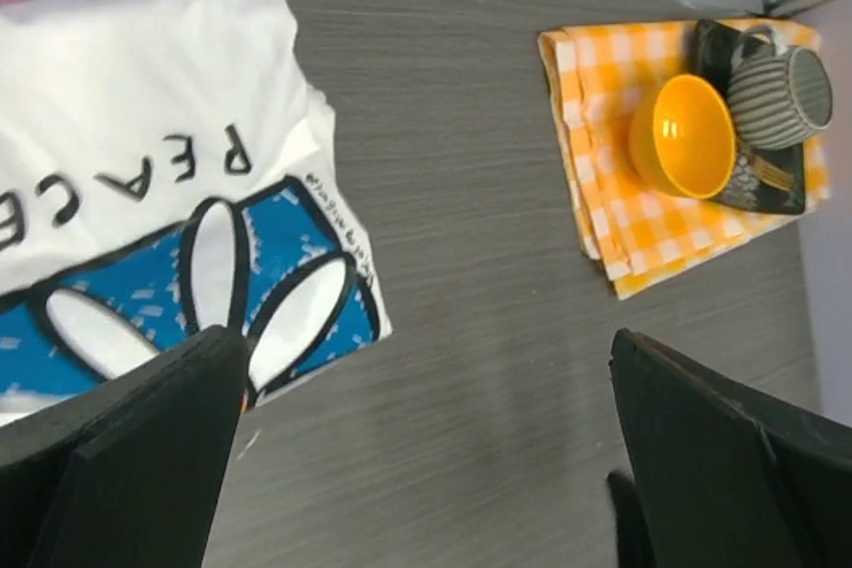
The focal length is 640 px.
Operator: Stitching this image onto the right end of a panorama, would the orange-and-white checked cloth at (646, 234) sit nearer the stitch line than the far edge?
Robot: no
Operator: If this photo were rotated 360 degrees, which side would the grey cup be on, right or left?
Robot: right
